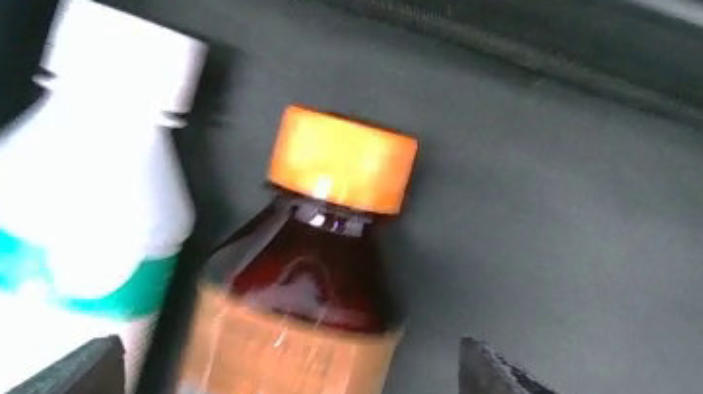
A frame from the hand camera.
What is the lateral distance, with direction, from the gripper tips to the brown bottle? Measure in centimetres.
About 0.1 centimetres to the right, I think.

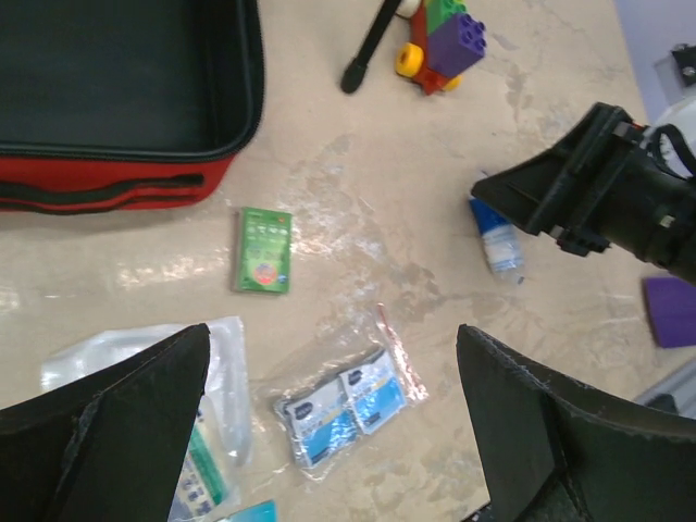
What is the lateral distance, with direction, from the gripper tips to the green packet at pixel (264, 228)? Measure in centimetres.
About 5.3 centimetres to the left, I think.

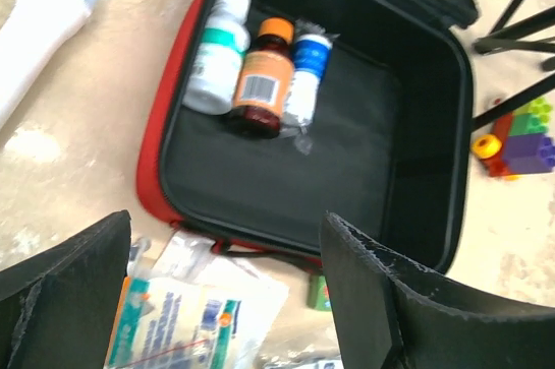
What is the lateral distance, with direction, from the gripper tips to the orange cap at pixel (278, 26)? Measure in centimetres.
About 3.7 centimetres to the right, I think.

